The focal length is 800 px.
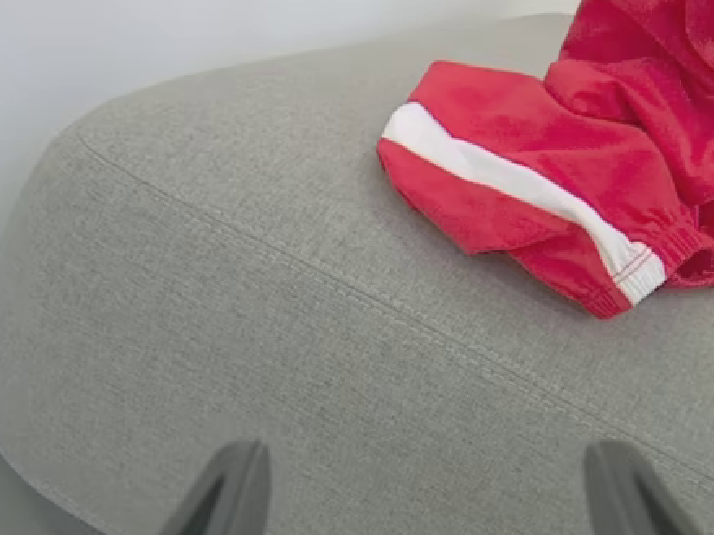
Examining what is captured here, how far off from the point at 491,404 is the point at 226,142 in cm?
19.6

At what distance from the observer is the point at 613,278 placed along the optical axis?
335 millimetres

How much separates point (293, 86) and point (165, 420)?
8.59 inches

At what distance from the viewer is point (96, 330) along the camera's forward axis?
41.5 cm

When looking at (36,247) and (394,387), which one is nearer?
(394,387)

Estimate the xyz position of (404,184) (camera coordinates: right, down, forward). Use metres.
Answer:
(0.024, -0.040, 0.392)

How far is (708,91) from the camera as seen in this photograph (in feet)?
1.28

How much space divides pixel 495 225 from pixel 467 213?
0.02m

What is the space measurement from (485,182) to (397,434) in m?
0.12

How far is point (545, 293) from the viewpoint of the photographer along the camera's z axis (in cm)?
37.1

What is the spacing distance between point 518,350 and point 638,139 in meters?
0.12

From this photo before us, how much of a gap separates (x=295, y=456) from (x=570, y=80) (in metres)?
0.23

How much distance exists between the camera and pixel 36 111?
55.1 cm

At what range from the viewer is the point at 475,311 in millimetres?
364

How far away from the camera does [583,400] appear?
33.9cm

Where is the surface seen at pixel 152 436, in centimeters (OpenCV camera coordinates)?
(-10.4, 8.7, 41.3)

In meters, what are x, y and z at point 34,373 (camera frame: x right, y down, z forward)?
(-0.172, 0.058, 0.442)

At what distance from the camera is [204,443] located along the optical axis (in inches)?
15.71

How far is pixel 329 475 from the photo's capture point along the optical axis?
0.37 metres
